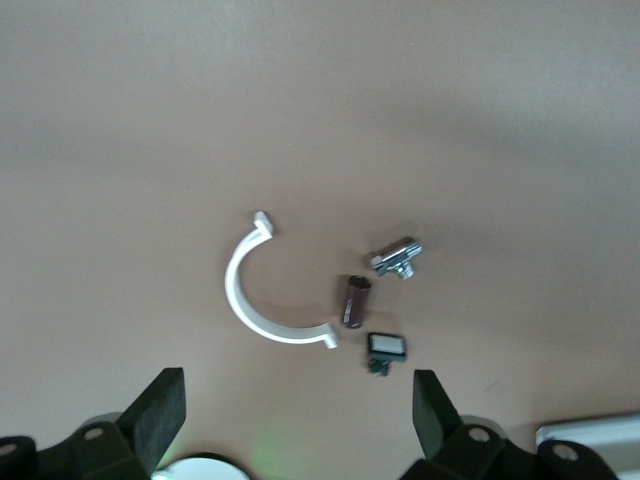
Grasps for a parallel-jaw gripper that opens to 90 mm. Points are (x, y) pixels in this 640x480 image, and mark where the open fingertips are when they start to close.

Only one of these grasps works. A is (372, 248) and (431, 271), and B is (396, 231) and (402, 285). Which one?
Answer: B

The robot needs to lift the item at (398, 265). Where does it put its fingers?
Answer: [[388, 241], [410, 279]]

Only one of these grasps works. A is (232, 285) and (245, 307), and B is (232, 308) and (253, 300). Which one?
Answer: B

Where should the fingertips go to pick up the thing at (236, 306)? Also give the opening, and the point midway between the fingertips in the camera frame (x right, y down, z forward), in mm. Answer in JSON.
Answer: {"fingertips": [[225, 297], [253, 296]], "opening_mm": 36, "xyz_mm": [-107, 67, 495]}

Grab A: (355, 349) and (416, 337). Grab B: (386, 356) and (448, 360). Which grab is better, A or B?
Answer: A

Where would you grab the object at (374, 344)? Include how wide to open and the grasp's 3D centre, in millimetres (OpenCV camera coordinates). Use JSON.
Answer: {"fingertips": [[353, 351], [415, 353]], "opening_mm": 85, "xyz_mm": [83, 146, 525]}

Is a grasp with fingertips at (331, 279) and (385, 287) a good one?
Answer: Yes

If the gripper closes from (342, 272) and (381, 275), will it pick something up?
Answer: No

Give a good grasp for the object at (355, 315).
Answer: [[336, 297], [373, 302]]

